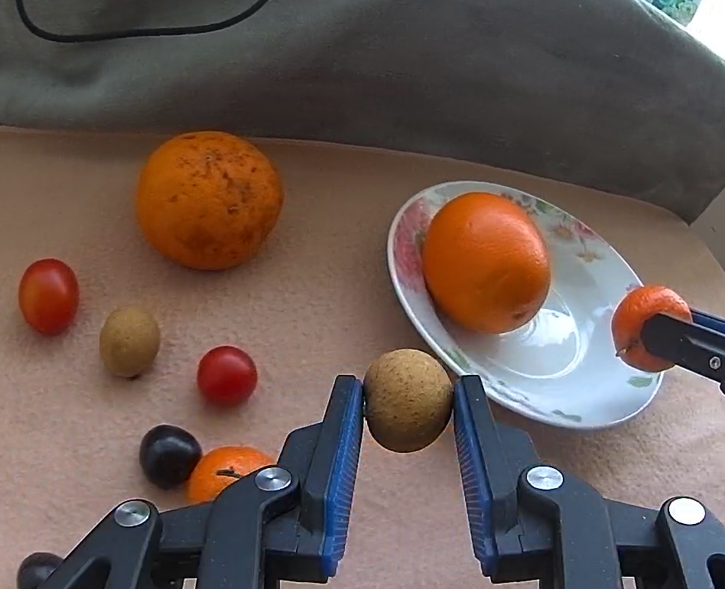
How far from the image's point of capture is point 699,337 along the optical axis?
0.15m

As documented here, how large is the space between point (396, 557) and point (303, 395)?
3.11 inches

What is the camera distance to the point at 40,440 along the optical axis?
0.15 meters

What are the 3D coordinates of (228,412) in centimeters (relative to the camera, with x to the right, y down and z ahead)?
(-5.6, 4.9, 18.5)

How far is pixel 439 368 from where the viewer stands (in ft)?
0.39

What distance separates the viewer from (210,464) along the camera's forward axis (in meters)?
0.14

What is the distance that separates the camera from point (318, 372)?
0.21 meters

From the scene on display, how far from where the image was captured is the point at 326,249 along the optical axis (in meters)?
0.26

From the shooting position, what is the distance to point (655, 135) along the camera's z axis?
34.2 centimetres

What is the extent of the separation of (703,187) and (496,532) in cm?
50.4

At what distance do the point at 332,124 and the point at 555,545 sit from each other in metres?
0.28

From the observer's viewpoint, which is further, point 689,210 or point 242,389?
point 689,210

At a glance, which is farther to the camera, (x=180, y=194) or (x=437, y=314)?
(x=437, y=314)

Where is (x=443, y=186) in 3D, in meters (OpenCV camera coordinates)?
(0.050, -0.067, 0.283)

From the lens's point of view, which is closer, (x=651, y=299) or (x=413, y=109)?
(x=651, y=299)

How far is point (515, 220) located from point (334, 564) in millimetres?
187

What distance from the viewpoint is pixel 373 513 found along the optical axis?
0.565 ft

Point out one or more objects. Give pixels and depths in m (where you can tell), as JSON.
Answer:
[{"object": "grey folded blanket", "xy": [264, 13]}, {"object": "round brown longan", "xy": [407, 401], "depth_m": 0.108}, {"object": "flowered white plate", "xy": [570, 372], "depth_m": 0.242}]
